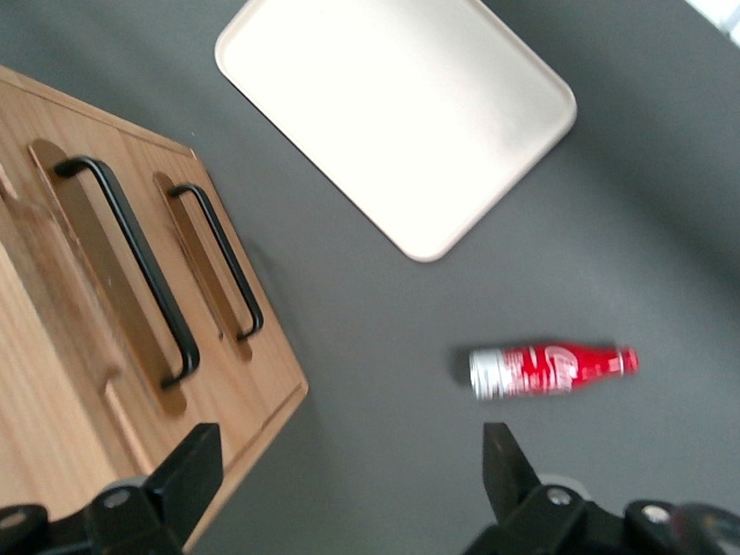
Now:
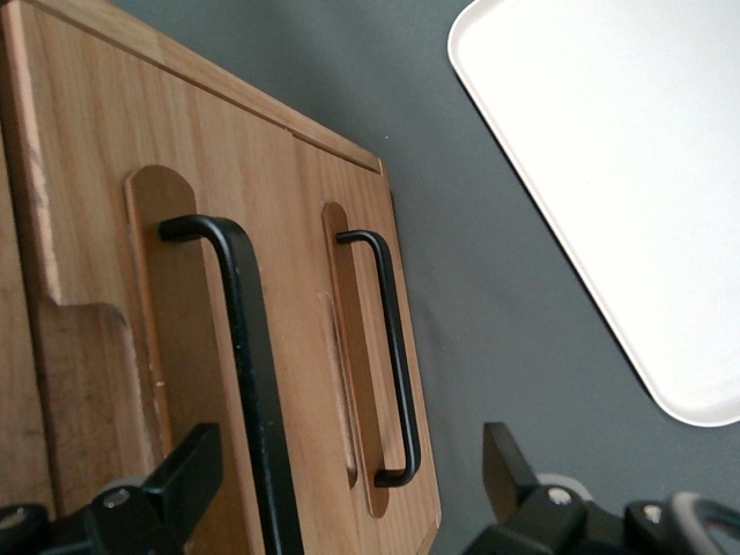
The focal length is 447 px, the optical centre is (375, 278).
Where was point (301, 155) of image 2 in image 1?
[127, 143]
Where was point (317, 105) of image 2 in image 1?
[132, 121]
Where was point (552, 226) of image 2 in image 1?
[318, 166]
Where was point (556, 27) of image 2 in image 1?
[284, 39]
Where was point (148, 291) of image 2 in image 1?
[58, 199]
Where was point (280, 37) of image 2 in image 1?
[86, 74]
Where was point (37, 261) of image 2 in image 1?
out of view
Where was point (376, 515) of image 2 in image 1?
[244, 360]
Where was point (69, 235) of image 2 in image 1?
[11, 168]
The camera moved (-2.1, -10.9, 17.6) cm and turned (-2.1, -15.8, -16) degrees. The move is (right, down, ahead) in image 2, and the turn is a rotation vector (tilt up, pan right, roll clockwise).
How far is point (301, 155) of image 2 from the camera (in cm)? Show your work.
Same point in image 1: (127, 143)
Lens distortion: small
Corrected for the turn = (127, 143) rotated by (2.1, 15.8, 16) degrees = (310, 96)
Parallax in y = 96 - 155 = -59 px
Pixels from centre = 96 - 278 = -182 px
Depth = (focal length * move down - pixels from centre * move ahead) / parallax = (447 * (-10.9) - (-182) * 17.6) / (-59) = (-4872.3 - (-3203.2)) / (-59) = -1669.1 / (-59) = 28.3 cm
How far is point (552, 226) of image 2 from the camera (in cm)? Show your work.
Same point in image 1: (318, 166)
Lens distortion: small
Corrected for the turn = (318, 166) rotated by (2.1, 15.8, 16) degrees = (477, 153)
Parallax in x = 477 - 552 = -75 px
Pixels from centre = 477 - 375 = 102 px
Depth = (focal length * move right - pixels from centre * move ahead) / parallax = (447 * (-2.1) - 102 * 17.6) / (-75) = (-938.7 - 1795.2) / (-75) = -2733.9 / (-75) = 36.5 cm
